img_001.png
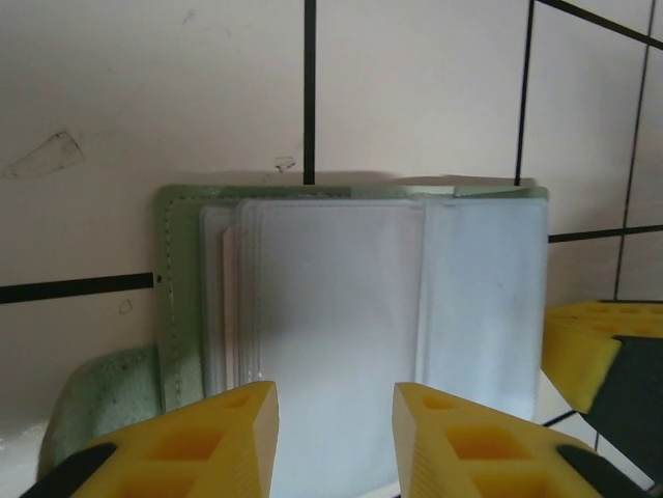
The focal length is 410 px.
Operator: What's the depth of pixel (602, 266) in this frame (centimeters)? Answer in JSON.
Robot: {"result_cm": 22.0}
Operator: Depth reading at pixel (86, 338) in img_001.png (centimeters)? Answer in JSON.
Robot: {"result_cm": 9.7}
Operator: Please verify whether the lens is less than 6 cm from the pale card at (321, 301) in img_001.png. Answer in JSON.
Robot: {"result": false}
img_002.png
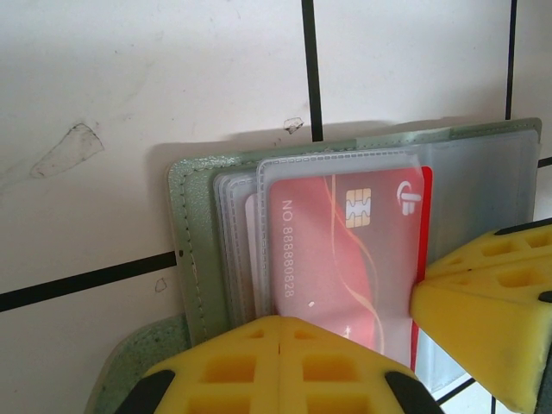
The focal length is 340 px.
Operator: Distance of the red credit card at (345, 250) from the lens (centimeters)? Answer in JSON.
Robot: {"result_cm": 9.6}
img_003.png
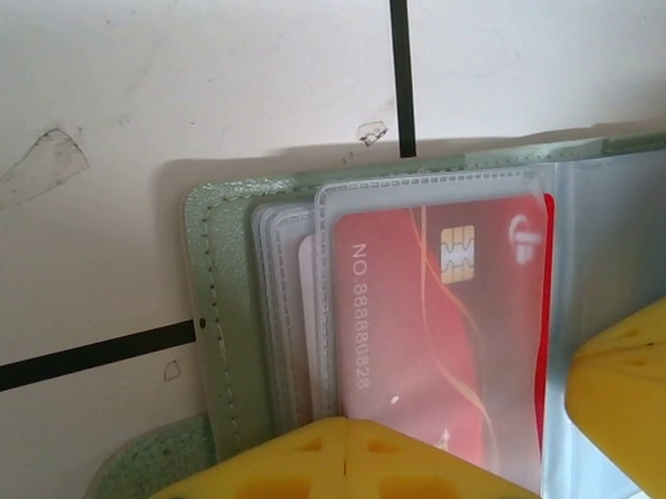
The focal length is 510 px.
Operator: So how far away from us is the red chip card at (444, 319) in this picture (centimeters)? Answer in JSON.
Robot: {"result_cm": 10.0}
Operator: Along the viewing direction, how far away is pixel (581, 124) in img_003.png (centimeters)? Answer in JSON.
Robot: {"result_cm": 12.3}
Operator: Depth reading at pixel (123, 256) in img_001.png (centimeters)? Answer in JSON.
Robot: {"result_cm": 9.9}
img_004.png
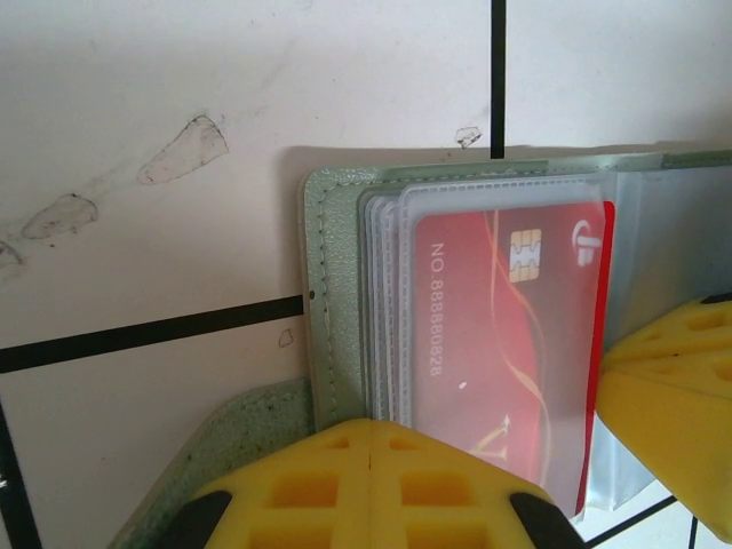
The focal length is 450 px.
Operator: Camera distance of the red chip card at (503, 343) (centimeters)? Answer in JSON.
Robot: {"result_cm": 9.9}
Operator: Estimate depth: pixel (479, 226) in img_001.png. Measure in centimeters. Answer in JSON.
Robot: {"result_cm": 14.9}
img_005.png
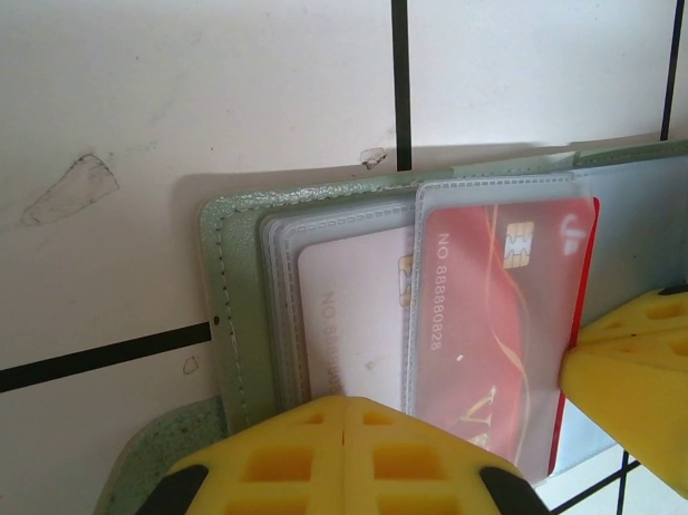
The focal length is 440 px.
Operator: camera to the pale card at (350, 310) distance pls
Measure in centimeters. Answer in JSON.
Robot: {"result_cm": 9.2}
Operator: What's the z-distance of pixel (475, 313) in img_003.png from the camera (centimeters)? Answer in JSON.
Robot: {"result_cm": 10.4}
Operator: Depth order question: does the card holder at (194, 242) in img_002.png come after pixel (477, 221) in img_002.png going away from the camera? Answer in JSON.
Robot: {"result": false}
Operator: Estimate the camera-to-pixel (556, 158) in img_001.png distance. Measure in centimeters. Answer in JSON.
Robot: {"result_cm": 18.4}
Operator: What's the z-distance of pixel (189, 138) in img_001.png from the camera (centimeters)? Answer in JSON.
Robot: {"result_cm": 10.3}
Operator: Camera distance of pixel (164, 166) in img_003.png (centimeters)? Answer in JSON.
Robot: {"result_cm": 8.2}
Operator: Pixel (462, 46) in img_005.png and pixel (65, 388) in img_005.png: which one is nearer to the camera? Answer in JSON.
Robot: {"result": "pixel (65, 388) in img_005.png"}
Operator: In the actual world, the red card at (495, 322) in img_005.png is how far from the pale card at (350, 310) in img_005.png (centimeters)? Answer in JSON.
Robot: {"result_cm": 4.1}
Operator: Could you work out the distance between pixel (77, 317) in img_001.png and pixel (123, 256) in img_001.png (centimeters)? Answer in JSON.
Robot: {"result_cm": 1.8}
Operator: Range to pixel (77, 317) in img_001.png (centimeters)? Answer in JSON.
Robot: {"result_cm": 9.6}
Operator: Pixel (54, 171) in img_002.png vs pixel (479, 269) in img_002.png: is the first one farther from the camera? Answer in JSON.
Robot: {"result": false}
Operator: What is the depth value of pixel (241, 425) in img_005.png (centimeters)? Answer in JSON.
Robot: {"result_cm": 8.9}
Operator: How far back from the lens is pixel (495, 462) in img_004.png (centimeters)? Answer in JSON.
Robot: {"result_cm": 10.7}
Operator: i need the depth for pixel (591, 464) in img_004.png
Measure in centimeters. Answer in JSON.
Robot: {"result_cm": 12.8}
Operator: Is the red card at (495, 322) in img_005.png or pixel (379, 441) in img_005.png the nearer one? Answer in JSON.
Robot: {"result": "pixel (379, 441) in img_005.png"}
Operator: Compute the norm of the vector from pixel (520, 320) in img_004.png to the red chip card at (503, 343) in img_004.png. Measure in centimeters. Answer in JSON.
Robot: {"result_cm": 0.6}
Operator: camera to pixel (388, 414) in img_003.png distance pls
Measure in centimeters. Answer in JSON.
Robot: {"result_cm": 9.8}
